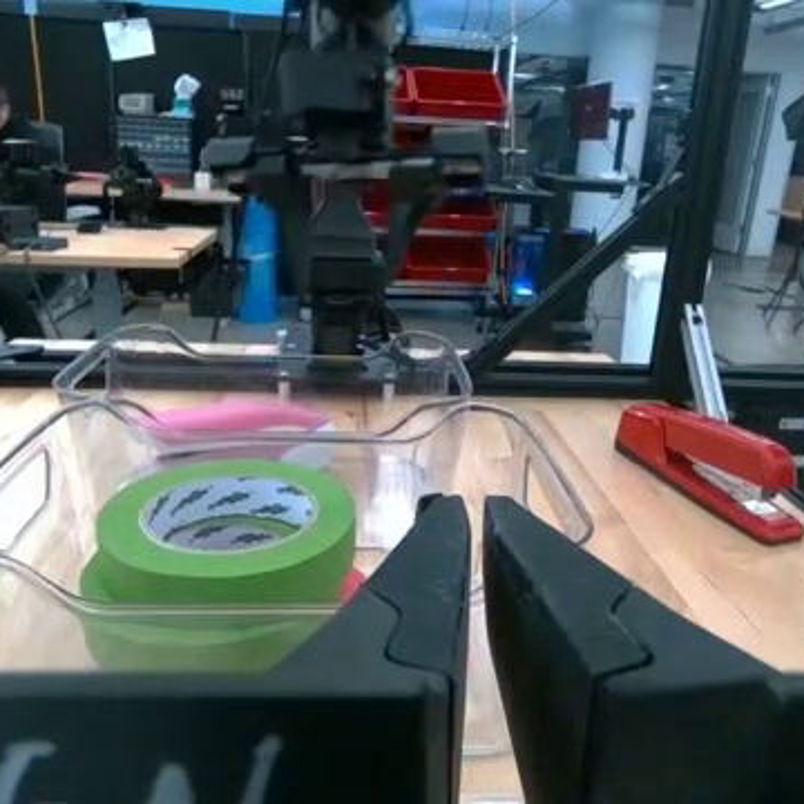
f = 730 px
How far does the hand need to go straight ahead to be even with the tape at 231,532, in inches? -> 8.0 inches
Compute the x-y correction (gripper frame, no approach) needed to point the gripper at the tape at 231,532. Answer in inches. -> 3.8 inches left; 4.5 inches down
